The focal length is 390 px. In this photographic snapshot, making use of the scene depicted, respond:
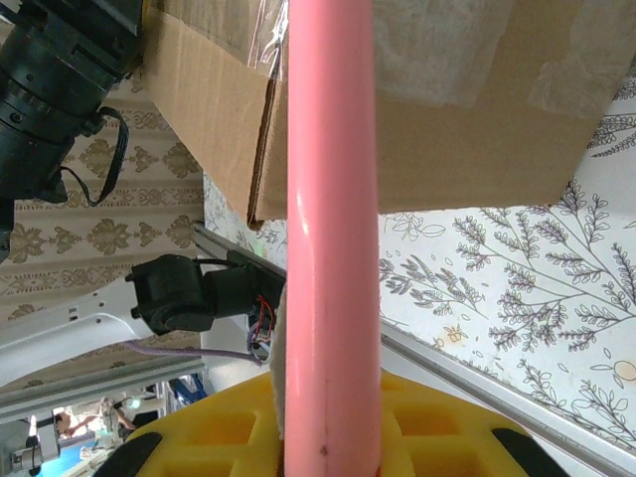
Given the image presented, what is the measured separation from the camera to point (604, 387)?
184mm

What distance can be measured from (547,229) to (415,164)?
0.11 metres

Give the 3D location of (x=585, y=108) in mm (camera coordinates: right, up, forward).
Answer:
(113, 55, 164)

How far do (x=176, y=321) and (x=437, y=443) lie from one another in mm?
424

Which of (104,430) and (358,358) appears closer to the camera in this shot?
(358,358)

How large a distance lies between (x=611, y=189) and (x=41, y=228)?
77.0 cm

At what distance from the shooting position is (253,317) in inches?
22.36

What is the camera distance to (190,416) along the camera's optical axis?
70mm

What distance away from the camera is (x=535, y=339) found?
21.1cm

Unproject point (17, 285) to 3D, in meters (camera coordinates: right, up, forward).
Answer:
(-0.509, -0.080, 0.643)

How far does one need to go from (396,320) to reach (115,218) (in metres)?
0.60

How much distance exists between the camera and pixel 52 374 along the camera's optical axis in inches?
27.37

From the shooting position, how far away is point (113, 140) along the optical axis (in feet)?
2.26

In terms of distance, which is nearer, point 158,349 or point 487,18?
point 487,18

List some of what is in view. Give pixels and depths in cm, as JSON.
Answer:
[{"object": "pink cutter", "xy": [333, 229], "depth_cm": 5.6}]

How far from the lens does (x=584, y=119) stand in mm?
167

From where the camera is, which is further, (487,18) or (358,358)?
(487,18)

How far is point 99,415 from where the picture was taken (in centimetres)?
111.2
